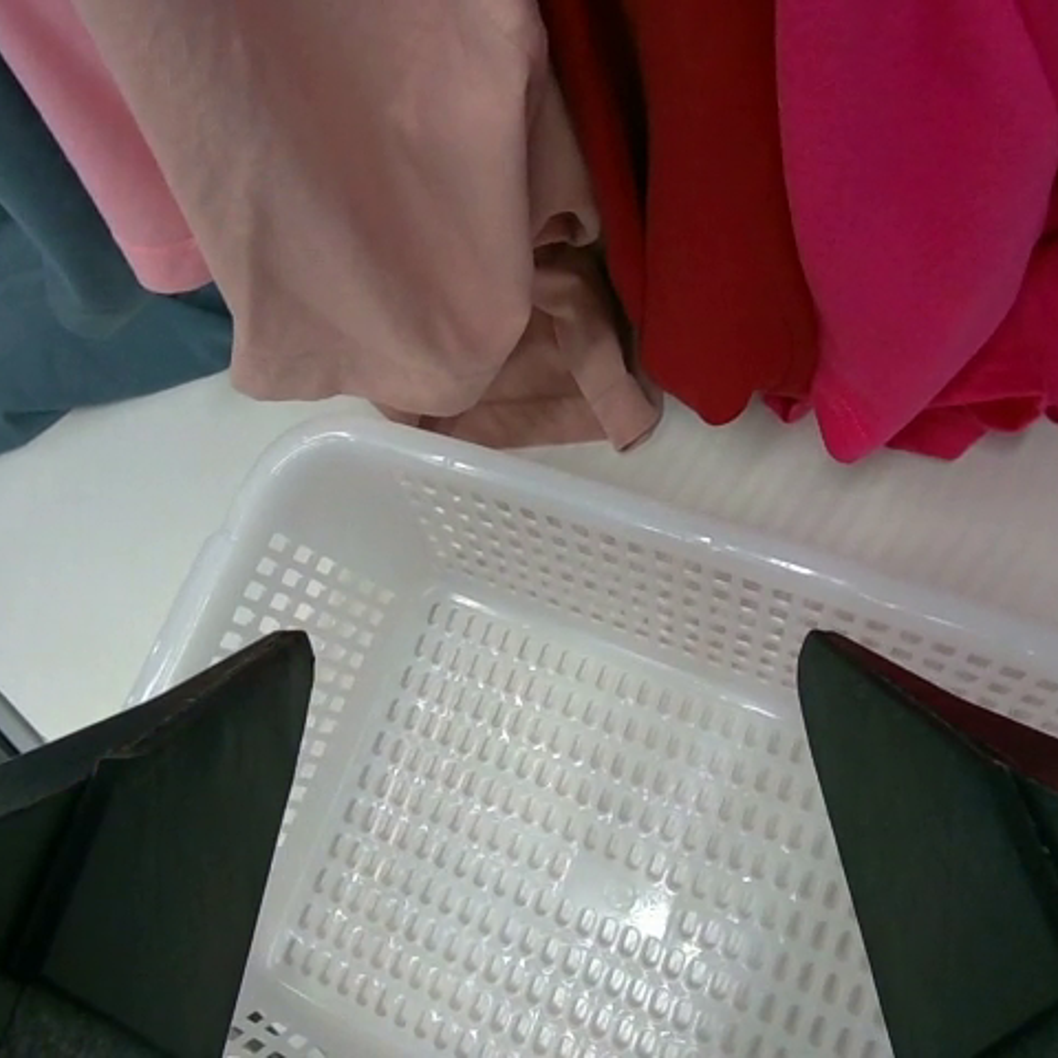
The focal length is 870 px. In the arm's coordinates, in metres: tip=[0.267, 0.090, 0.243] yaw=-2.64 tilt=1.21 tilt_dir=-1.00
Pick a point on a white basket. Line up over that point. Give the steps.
White basket: at (556, 847)
Going straight down, the gripper lands at: (670, 762)
Error right in the image ≈ -0.049 m
Error up in the image ≈ -0.033 m
Image right, in the arm's axes = (cos(yaw), sin(yaw)) = (cos(-2.64), sin(-2.64)) = (-0.877, -0.481)
Image up, in the arm's axes = (-sin(yaw), cos(yaw)) = (0.481, -0.877)
Move = error right × image right + error up × image up = -0.049 × (-0.877, -0.481) + (-0.033) × (0.481, -0.877) = (0.027, 0.053) m
Target = tip + move = (0.267, 0.090) + (0.027, 0.053) = (0.294, 0.143) m
Distance to move = √(0.027² + 0.053²) = 0.059 m
Lined up before the move (within 0.02 m)? 0.059 ≥ 0.02, so no
